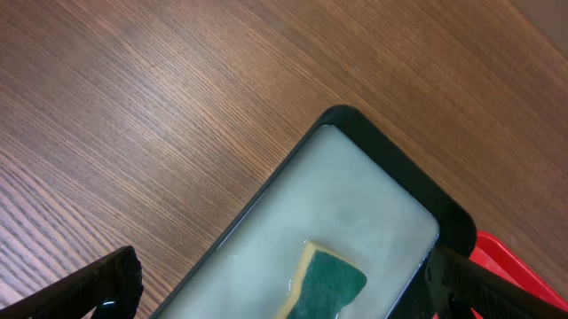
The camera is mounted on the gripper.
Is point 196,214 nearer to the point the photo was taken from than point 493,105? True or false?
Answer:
true
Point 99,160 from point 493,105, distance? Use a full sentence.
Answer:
The direct distance between point 99,160 and point 493,105 works out to 42.4 centimeters.
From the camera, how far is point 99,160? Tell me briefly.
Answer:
The distance from the camera to point 99,160 is 24.6 centimeters.
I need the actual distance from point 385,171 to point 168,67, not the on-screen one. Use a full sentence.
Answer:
A string stretched from point 385,171 to point 168,67 would measure 23.6 centimeters.
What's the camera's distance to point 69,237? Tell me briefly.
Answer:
The distance between the lens and point 69,237 is 23.4 centimeters.
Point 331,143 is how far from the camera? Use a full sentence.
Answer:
The distance from the camera to point 331,143 comes out to 28.8 centimeters.
